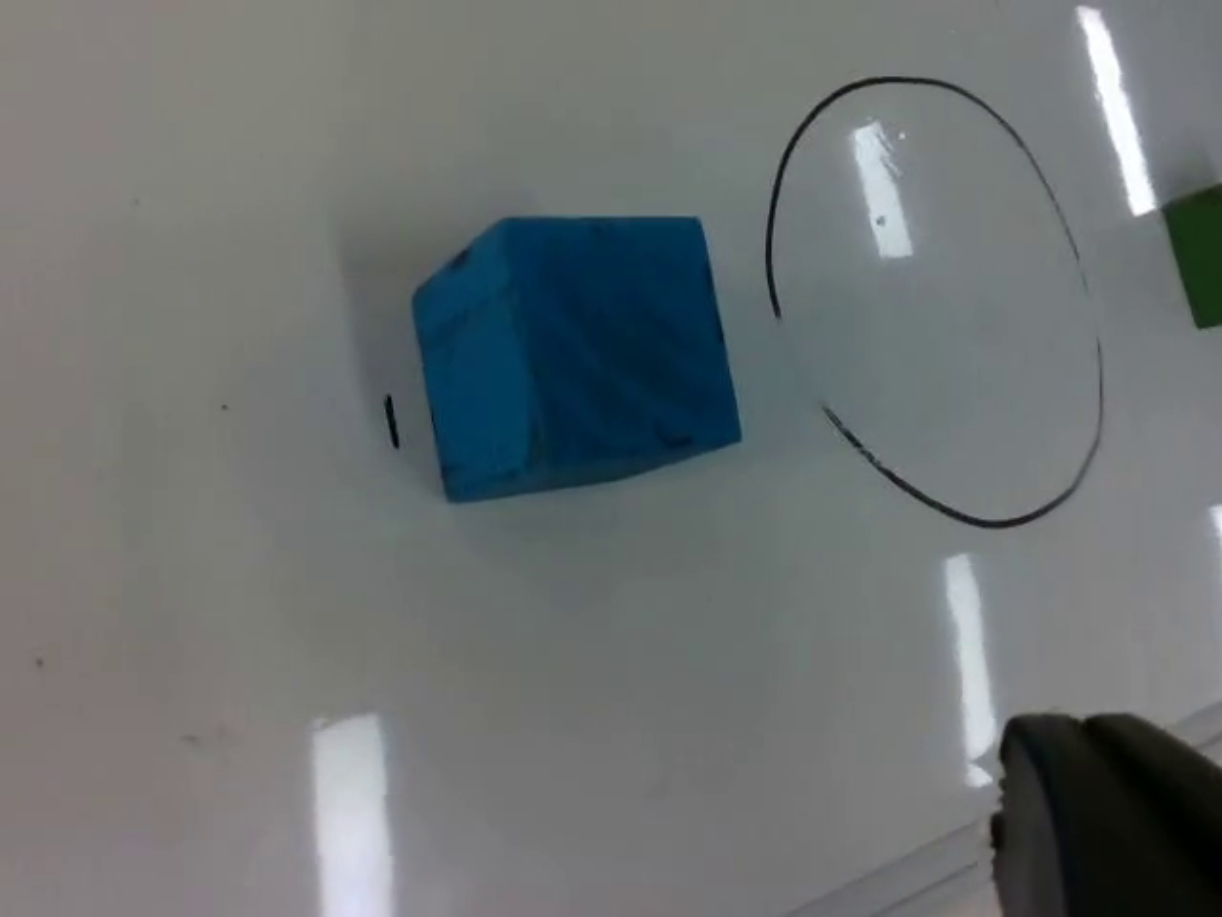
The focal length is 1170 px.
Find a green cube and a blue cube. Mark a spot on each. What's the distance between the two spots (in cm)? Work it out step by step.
Green cube: at (1194, 218), depth ≈ 43.7 cm
Blue cube: at (569, 335), depth ≈ 23.2 cm
Offset across the image ≈ 23.2 cm
Depth offset = 43.7 - 23.2 = 20.5 cm
Total distance = sqrt(offset across the image^2 + depth offset^2) = sqrt(23.2^2 + 20.5^2) = 31.0 cm
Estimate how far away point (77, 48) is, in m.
0.246
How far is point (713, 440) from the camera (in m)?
0.244
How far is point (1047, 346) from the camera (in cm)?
39.3
